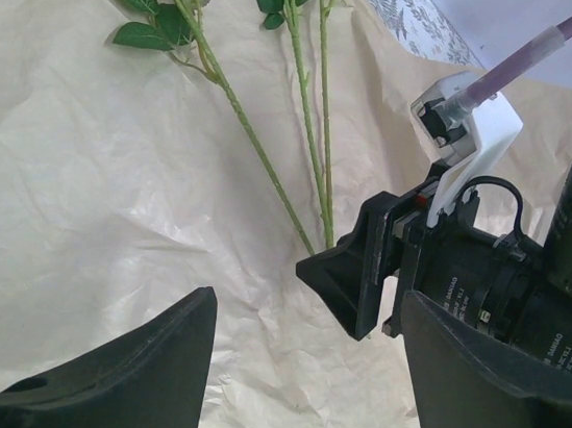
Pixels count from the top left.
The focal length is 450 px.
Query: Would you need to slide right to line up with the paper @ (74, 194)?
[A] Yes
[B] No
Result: B
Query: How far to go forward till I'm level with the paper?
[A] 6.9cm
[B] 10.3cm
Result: B
